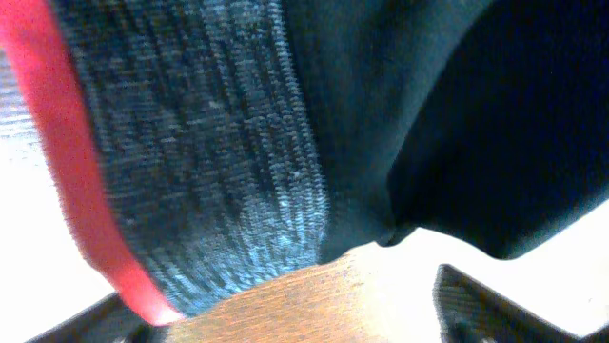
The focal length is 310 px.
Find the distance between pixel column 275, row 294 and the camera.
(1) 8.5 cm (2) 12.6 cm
2
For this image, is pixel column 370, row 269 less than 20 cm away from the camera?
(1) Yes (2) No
1
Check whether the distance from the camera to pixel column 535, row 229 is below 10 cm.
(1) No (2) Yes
2
